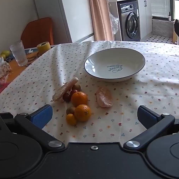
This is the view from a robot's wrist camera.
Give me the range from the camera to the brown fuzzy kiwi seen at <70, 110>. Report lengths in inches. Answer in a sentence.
The brown fuzzy kiwi seen at <70, 110> lies at roughly 12.2 inches from the camera.
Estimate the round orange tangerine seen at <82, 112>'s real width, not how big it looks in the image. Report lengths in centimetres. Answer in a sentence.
Measured across, the round orange tangerine seen at <82, 112> comes to 3.8 centimetres.
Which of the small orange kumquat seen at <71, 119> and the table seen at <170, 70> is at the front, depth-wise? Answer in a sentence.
Of the small orange kumquat seen at <71, 119> and the table seen at <170, 70>, the camera is closer to the small orange kumquat.
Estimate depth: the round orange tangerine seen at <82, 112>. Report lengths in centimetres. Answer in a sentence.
From where the picture was taken, the round orange tangerine seen at <82, 112> is about 28.8 centimetres away.
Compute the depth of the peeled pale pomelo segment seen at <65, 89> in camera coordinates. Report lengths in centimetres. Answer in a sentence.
The peeled pale pomelo segment seen at <65, 89> sits 35.9 centimetres from the camera.
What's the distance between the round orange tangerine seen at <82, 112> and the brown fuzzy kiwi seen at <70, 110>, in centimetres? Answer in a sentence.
The estimated distance from the brown fuzzy kiwi seen at <70, 110> to the round orange tangerine seen at <82, 112> is 3.7 centimetres.
